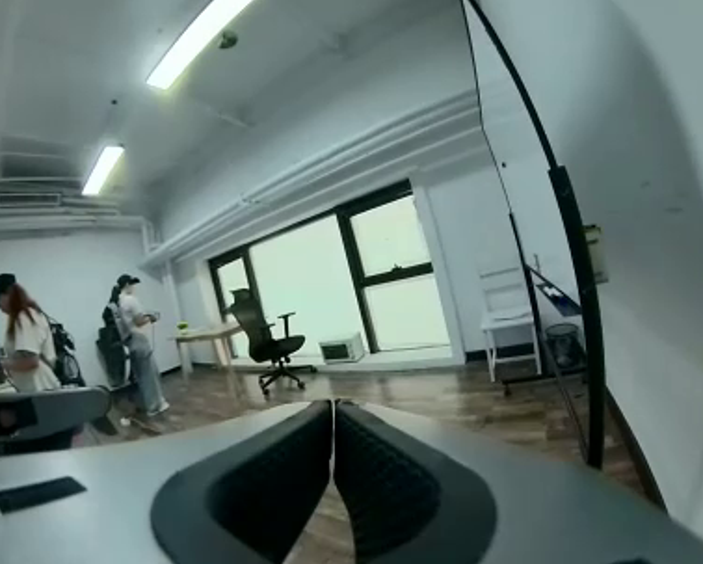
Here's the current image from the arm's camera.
Is the gap between the camera and pixel (x=432, y=386) smaller than 400cm? Return a boolean.
True
Given 44cm, is the whiteboard seen at (x=545, y=214) nearer the camera than that? Return a boolean.
False
Can you tell me whether pixel (x=558, y=345) or pixel (x=467, y=268) is closer to the camera? Tell me briefly.
That's pixel (x=558, y=345).
delta depth pixel (x=90, y=261) vs pixel (x=456, y=287)? No need to be exact. Tell me briefly.
Close to 103cm.
